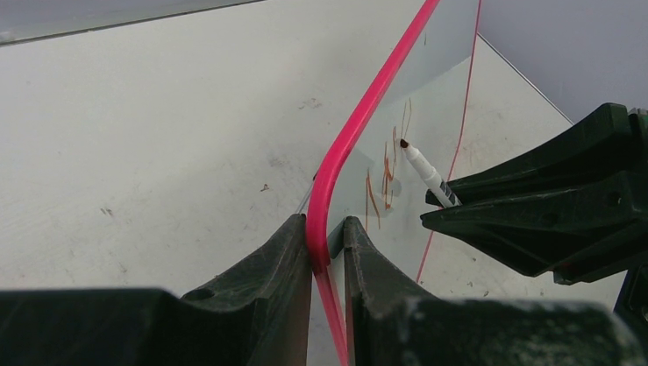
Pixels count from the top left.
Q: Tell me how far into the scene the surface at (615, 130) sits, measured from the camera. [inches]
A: 7 inches
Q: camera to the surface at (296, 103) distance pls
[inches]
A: 21 inches
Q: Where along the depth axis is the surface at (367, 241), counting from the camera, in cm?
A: 11 centimetres
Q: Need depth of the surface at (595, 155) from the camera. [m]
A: 0.19 metres
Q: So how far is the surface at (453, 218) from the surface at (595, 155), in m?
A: 0.08 metres
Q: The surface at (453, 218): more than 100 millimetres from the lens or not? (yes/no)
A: yes
